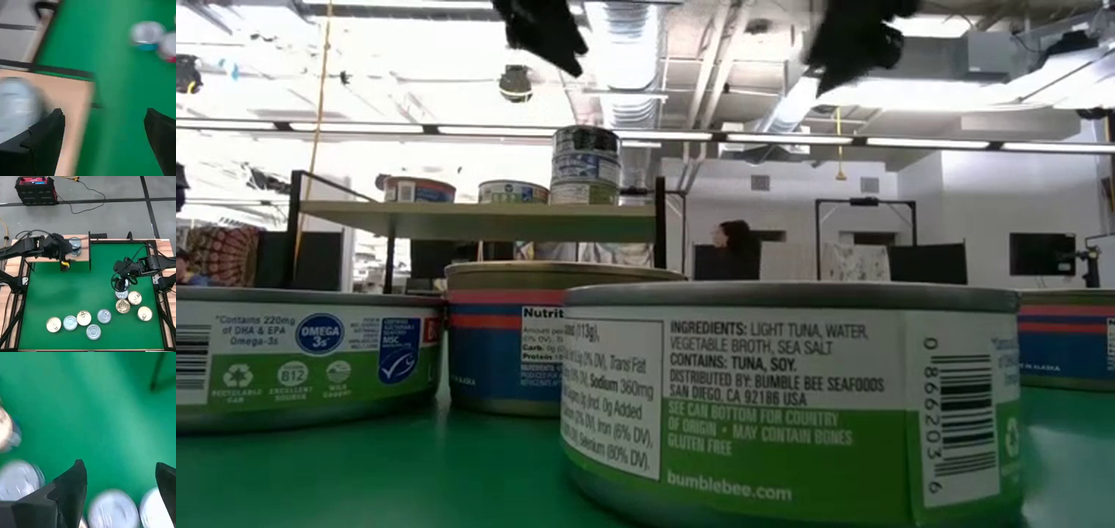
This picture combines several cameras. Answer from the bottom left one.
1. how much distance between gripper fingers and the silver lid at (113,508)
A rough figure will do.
Roughly 18 cm.
